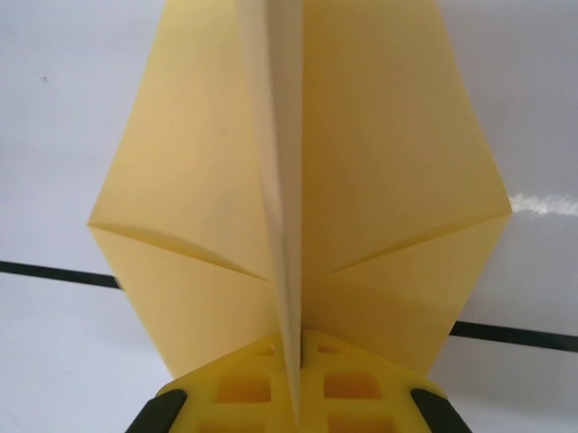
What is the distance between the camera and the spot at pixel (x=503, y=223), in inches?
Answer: 3.1 inches.
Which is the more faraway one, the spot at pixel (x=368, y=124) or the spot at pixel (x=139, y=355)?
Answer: The spot at pixel (x=139, y=355).
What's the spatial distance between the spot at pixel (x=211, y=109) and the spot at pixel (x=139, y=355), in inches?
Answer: 3.0 inches.
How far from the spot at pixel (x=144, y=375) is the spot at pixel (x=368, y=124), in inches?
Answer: 3.8 inches.
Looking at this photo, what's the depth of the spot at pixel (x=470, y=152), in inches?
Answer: 3.1 inches.
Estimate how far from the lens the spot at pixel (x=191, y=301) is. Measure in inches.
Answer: 3.8 inches.
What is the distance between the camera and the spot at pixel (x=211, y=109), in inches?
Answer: 3.5 inches.
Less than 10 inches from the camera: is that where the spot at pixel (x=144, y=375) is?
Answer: Yes.
